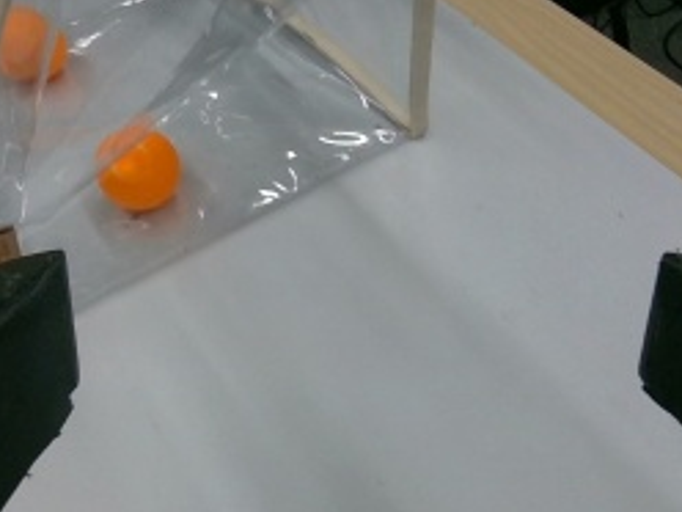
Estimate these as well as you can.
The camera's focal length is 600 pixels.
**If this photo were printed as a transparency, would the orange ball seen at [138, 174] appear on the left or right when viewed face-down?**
Right.

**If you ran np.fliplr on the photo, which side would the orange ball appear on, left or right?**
Right.

